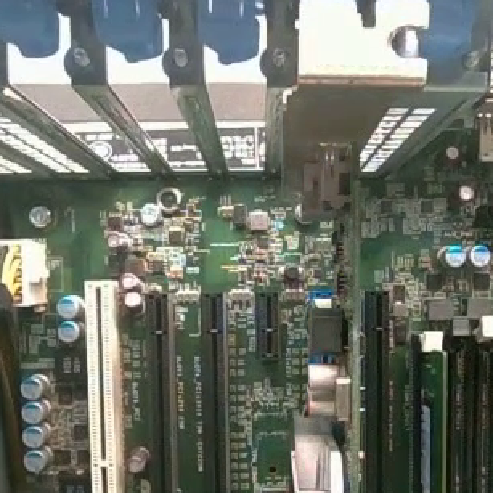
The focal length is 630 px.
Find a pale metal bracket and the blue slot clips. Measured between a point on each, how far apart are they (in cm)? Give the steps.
Pale metal bracket: pixel (341, 55), depth ≈ 11.1 cm
Blue slot clips: pixel (124, 8), depth ≈ 11.6 cm
Gap across the image ≈ 4.1 cm
Depth gap = 11.6 − 11.1 = 0.5 cm
Total distance = √(gap across the image² + depth gap²) = √(4.1² + 0.5²) = 4.1 cm
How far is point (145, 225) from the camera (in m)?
0.239
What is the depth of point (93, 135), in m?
0.178
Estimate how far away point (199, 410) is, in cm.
24.3
